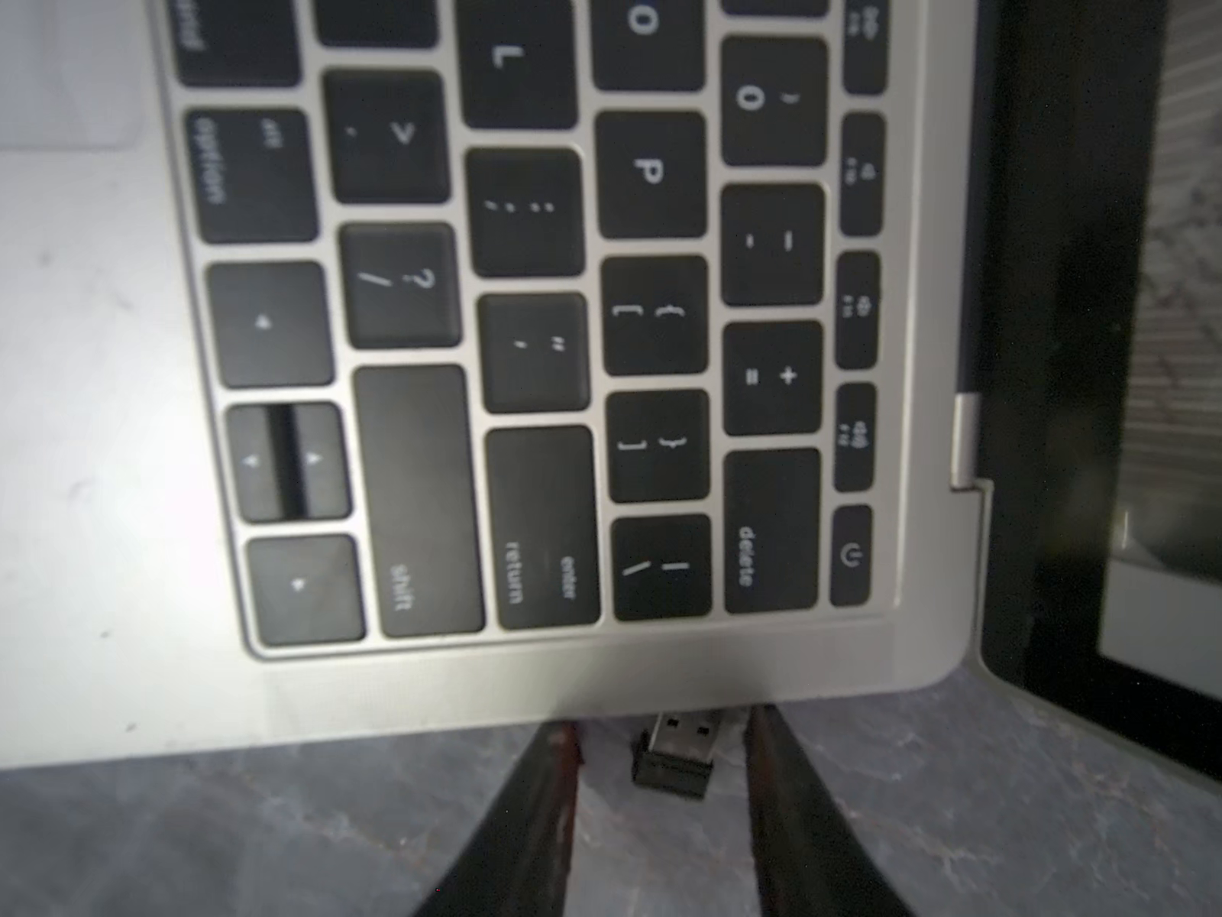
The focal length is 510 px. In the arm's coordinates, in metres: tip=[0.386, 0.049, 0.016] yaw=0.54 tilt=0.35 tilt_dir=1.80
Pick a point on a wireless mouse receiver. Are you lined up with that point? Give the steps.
Wireless mouse receiver: pixel (675, 750)
Where the gripper would land: (659, 734)
Gap right in the picture ≈ 0.003 m
Gap up in the picture ≈ -0.004 m
Picture right, in the arm's axes = (cos(yaw), sin(yaw)) = (cos(0.54), sin(0.54)) = (0.858, 0.514)
Picture up, in the arm's axes = (-sin(yaw), cos(yaw)) = (-0.514, 0.858)
Move = gap right × picture right + gap up × picture up = 0.003 × (0.858, 0.514) + (-0.004) × (-0.514, 0.858) = (0.005, -0.002) m
Target = tip + move = (0.386, 0.049) + (0.005, -0.002) = (0.391, 0.047) m
Distance to move = √(0.005² + (-0.002)²) = 0.005 m
Lined up (within 0.02 m)? 0.005 < 0.02, so yes
